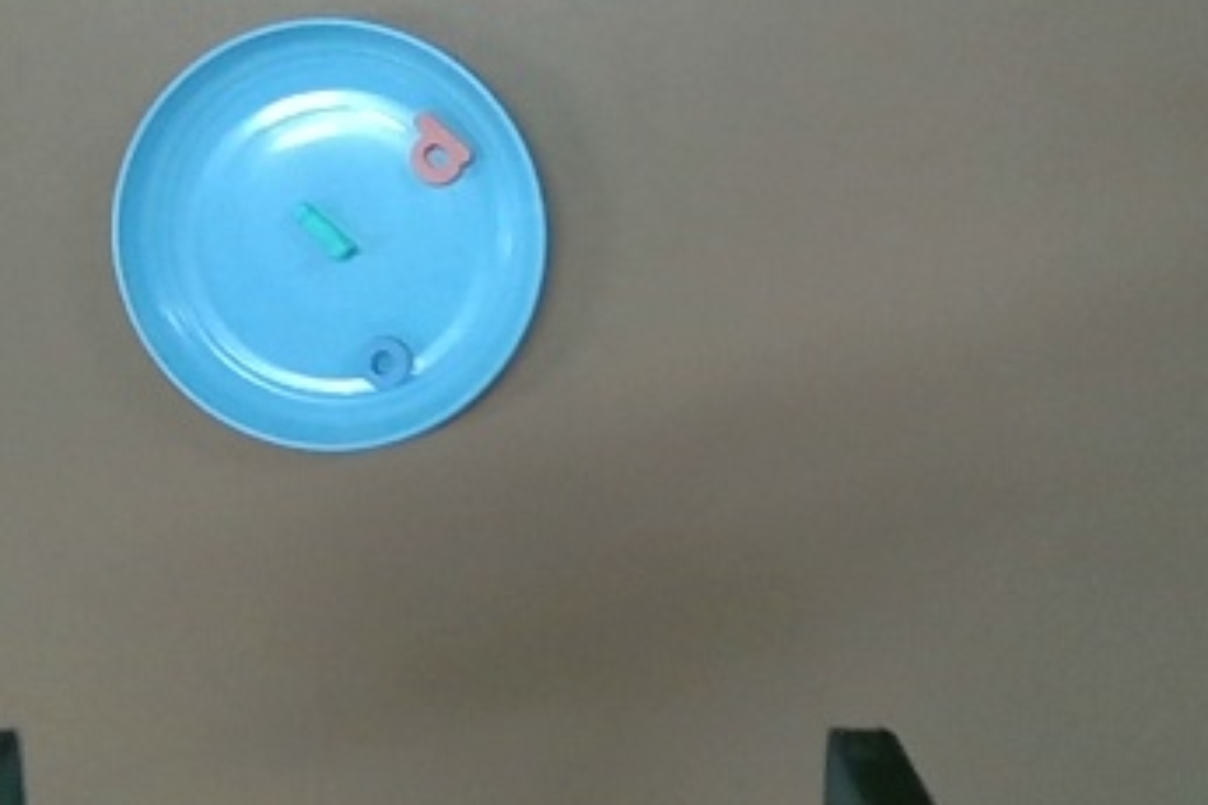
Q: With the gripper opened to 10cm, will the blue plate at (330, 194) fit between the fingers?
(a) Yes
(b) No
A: b
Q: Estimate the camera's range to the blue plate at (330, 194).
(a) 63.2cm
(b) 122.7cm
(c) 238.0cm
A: a
